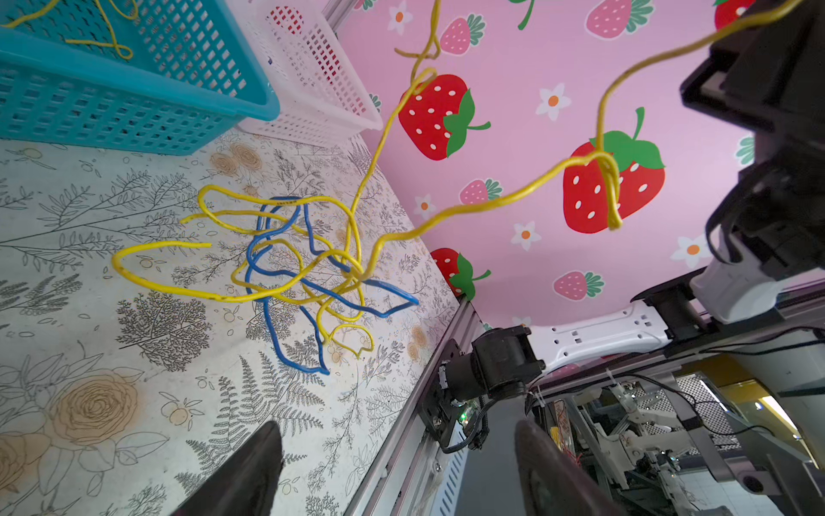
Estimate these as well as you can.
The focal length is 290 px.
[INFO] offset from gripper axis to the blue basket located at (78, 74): Left 16.6 centimetres, up 10.7 centimetres
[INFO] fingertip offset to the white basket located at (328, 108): Left 8.7 centimetres, up 9.6 centimetres, forward 35.3 centimetres
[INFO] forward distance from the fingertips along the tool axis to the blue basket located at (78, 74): 11.9 centimetres
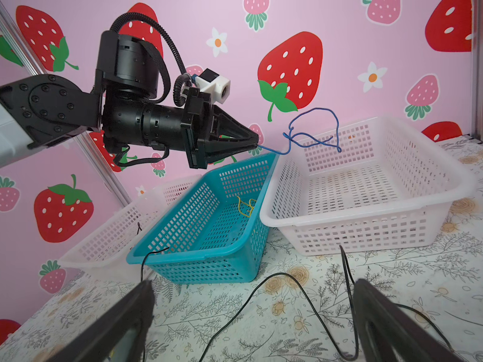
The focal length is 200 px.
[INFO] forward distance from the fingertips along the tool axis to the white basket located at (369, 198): 28.3 centimetres
